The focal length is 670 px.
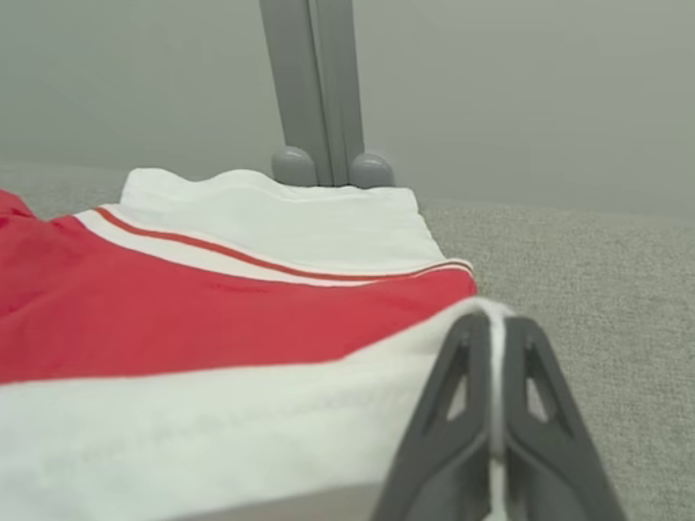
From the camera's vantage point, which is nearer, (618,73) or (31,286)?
(31,286)

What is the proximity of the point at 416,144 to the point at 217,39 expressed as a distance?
0.191 meters

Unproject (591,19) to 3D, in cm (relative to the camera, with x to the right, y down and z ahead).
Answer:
(19.1, -19.1, 50.6)

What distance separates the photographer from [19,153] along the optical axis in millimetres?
726

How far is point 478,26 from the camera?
0.537m

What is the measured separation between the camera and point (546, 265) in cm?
27.2

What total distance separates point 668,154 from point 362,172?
27.5 centimetres

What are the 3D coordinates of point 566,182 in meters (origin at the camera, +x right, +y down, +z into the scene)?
(0.198, -0.072, 0.586)

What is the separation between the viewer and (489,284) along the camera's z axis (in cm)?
26.0

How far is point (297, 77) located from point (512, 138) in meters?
0.197

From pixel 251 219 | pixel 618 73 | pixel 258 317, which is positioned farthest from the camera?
pixel 618 73

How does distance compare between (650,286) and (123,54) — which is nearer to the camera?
(650,286)

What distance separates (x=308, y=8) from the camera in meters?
0.571

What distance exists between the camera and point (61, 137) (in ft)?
2.300

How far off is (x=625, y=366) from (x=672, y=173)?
40.4cm

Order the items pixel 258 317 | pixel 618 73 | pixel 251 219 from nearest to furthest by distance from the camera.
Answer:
1. pixel 258 317
2. pixel 251 219
3. pixel 618 73

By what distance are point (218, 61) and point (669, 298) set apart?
18.88 inches

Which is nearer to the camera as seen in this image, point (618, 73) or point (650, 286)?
point (650, 286)

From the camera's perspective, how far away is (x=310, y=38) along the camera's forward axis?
58.6 centimetres

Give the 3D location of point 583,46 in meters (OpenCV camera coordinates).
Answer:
(0.189, -0.174, 0.519)

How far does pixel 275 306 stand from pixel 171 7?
1.472 ft

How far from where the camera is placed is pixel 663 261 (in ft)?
0.878

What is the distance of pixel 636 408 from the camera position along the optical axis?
0.647 feet
